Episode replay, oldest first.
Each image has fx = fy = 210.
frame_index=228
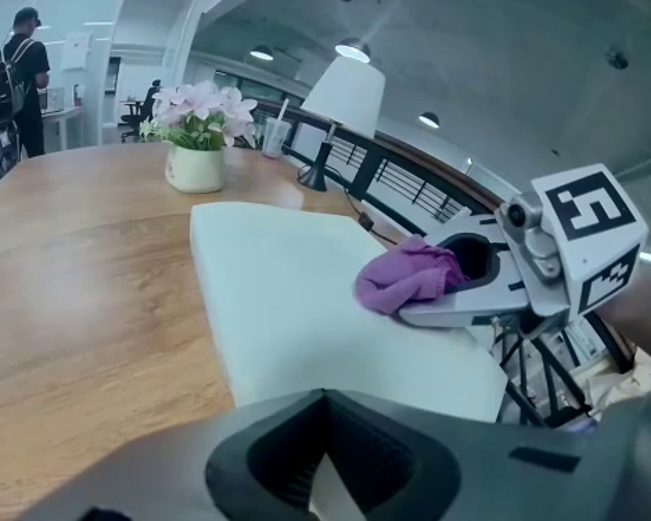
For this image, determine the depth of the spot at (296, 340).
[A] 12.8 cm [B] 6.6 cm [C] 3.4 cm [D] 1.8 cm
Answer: A
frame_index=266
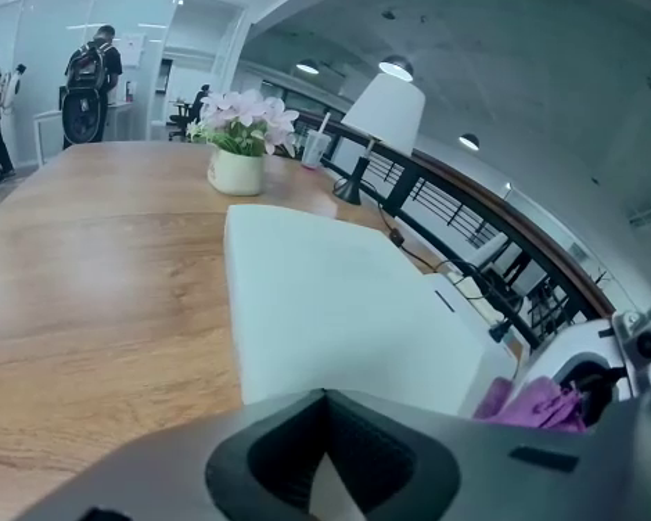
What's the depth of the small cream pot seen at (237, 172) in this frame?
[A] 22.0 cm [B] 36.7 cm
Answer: B
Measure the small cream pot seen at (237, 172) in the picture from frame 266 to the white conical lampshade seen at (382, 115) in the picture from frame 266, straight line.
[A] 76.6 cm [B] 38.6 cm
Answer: B
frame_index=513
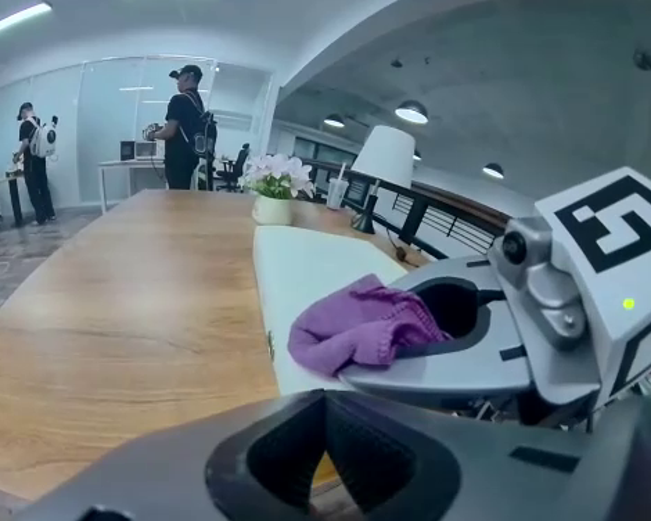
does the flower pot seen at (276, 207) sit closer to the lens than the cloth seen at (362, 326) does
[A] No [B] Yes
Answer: A
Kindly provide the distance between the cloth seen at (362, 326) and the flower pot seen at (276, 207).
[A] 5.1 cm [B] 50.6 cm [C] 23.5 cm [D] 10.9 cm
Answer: B
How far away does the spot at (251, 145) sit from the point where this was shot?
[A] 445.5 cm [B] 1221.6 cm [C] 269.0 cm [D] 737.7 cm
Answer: A
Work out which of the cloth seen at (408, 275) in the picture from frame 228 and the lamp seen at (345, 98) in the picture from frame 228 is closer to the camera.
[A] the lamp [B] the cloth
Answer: B
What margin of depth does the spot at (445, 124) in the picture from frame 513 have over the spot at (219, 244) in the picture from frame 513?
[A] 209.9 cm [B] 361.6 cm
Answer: B
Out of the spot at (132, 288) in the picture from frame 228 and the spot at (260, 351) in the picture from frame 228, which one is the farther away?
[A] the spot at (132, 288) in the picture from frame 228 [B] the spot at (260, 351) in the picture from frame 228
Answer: A
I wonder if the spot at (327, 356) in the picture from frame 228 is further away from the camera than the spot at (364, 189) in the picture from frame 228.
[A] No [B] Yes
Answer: A
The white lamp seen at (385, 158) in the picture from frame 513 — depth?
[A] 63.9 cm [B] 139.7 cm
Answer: A
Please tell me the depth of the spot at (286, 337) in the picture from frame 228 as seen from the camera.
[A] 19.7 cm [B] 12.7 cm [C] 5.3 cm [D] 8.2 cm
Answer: B
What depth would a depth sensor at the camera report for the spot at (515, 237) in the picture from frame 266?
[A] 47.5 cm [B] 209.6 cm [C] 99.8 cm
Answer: A
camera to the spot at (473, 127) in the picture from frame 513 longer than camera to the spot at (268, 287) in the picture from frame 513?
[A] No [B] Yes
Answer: B
